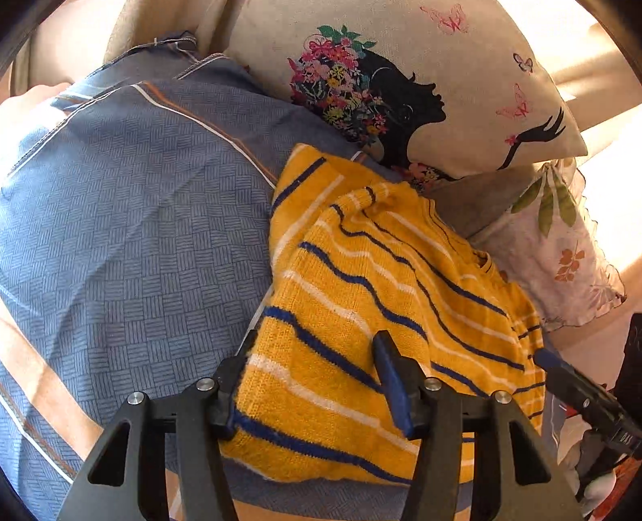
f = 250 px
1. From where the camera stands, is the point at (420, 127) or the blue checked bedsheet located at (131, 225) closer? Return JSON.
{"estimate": "blue checked bedsheet located at (131, 225)"}
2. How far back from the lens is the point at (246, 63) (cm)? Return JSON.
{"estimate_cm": 21.1}
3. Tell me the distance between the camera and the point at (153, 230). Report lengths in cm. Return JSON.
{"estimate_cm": 11.6}
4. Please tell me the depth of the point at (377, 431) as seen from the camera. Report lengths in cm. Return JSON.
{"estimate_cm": 9.7}
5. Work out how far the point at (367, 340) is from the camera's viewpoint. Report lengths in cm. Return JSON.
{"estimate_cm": 11.2}
